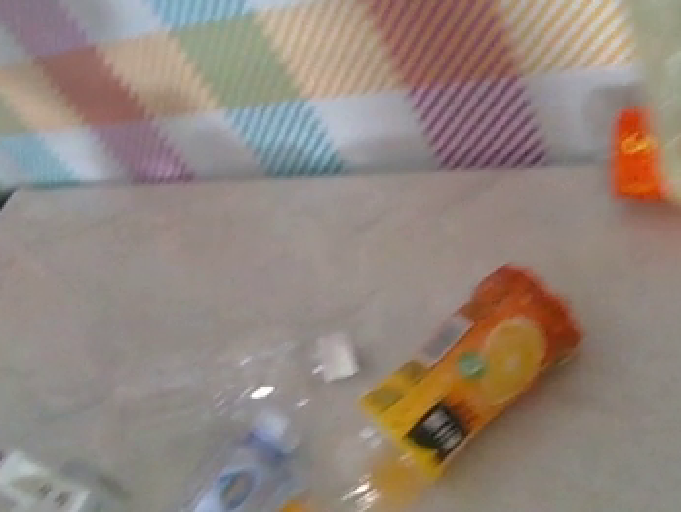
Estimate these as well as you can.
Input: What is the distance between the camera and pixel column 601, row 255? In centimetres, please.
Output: The camera is 50.3 centimetres from pixel column 601, row 255.
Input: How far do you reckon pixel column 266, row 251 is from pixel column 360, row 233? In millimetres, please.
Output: It comes to 86 millimetres.
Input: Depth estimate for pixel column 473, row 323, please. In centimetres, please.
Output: Around 43.6 centimetres.
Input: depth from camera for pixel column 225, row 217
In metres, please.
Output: Maybe 0.693 metres.
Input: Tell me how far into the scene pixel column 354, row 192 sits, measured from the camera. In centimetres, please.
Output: Depth: 64.1 centimetres.
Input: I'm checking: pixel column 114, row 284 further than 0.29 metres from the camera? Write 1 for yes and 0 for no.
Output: 1
